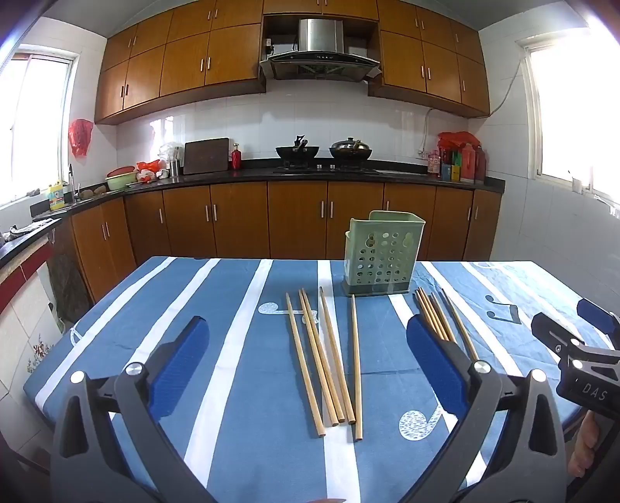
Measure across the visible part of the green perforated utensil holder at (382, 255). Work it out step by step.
Actual size ≈ 15.6 cm
Opposite edges: (381, 293), (386, 210)
Size in pixels = √((386 − 381)² + (293 − 210)²) = 83 px
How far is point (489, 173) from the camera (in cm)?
164.9
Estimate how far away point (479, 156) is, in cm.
159.3
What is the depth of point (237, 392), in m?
0.228
